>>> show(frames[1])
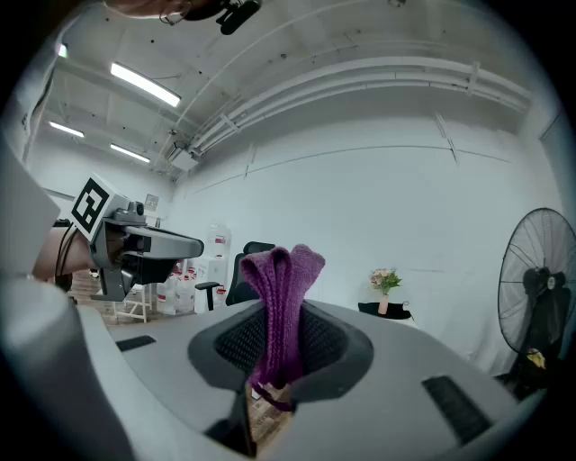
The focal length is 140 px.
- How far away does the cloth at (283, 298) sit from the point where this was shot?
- 0.10m.
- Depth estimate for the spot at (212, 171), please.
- 2.60m.
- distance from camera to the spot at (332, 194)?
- 1.21m.
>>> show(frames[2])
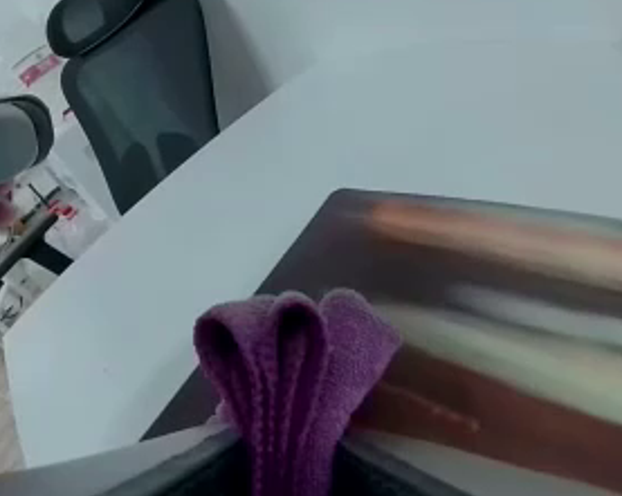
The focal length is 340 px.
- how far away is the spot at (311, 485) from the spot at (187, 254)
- 0.21m.
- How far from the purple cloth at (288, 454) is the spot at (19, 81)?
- 1.59m.
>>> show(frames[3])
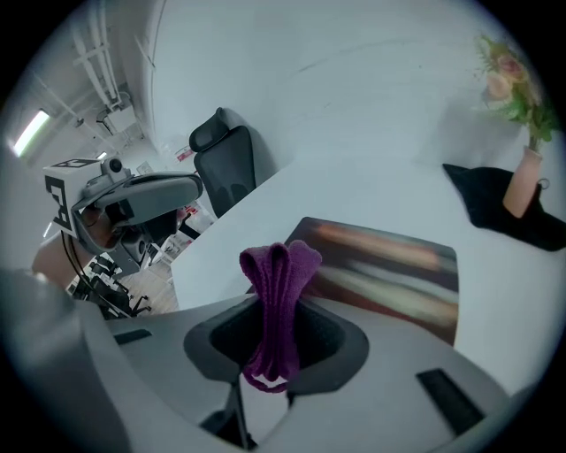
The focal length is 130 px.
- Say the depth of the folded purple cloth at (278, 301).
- 0.09m.
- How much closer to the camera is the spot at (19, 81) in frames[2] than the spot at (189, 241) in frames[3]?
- 0.88m.
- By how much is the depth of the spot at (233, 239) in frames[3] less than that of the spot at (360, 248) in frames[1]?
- 0.73m.
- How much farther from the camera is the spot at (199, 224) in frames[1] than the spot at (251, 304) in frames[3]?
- 2.34m.
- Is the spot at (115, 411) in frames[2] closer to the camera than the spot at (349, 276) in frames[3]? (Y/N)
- N.
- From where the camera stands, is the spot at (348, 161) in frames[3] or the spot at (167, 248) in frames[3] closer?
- The spot at (348, 161) in frames[3].
